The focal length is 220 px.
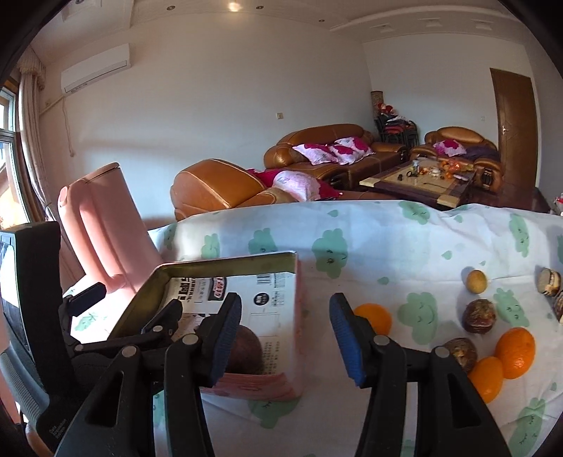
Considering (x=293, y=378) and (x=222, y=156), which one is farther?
(x=222, y=156)

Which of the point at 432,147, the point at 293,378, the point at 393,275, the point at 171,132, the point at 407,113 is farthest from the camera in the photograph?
the point at 407,113

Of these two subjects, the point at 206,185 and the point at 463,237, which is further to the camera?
the point at 206,185

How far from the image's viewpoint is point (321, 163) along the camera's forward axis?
216.0 cm

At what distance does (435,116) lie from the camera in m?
2.736

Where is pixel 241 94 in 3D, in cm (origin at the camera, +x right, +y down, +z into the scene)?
(-52.2, -180.8, 215.5)

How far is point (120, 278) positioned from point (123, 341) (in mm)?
205

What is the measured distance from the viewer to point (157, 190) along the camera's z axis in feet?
6.523

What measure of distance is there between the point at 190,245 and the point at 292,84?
3.117 meters

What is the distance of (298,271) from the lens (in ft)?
0.707

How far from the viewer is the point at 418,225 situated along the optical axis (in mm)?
221

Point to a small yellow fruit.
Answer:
[476,281]

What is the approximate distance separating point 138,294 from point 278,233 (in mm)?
203

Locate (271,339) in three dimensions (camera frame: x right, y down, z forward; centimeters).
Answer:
(-1.2, 9.6, 19.8)

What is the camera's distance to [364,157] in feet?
8.441

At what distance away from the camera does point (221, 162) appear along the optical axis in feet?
4.233

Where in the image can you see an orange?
(373, 317)

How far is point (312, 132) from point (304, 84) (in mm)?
872

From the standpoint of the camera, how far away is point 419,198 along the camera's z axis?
121.1 centimetres
